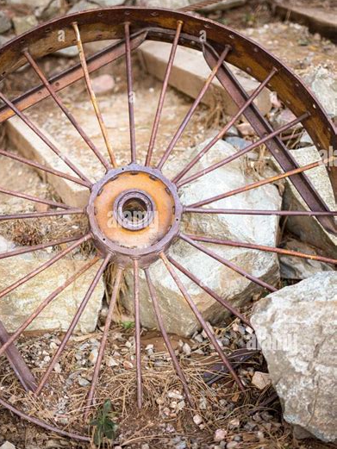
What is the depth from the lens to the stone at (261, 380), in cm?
342.4
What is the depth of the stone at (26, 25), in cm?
496.1
